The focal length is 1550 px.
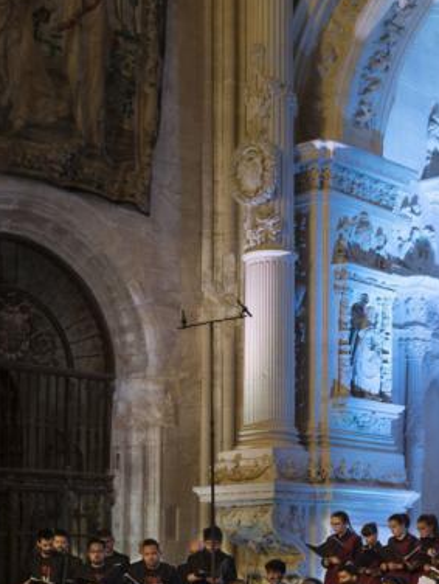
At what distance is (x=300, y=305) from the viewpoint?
17523 millimetres

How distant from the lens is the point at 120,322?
57.6 ft

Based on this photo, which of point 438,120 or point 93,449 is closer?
point 93,449

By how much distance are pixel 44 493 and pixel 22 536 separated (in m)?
0.53

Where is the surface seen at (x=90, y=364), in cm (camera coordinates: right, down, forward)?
(-145, 81, 1754)

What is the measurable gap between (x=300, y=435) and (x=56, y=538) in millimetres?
4019

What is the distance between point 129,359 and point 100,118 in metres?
2.71

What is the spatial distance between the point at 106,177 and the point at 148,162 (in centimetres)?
60

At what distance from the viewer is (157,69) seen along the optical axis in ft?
58.1

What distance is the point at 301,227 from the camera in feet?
58.2

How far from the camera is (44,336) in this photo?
674 inches

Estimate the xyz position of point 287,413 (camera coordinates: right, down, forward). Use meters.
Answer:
(0.74, 1.32, 16.84)

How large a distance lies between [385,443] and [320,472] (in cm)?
124

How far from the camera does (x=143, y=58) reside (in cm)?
1763

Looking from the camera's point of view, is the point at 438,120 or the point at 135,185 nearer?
the point at 135,185

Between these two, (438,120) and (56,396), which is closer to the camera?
(56,396)

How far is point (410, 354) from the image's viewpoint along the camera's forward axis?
63.9 ft

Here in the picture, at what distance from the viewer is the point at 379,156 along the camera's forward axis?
711 inches

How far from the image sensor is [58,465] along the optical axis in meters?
16.9

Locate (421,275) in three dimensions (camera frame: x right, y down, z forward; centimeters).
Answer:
(254, -21, 1953)

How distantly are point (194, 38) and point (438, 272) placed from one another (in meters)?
4.63
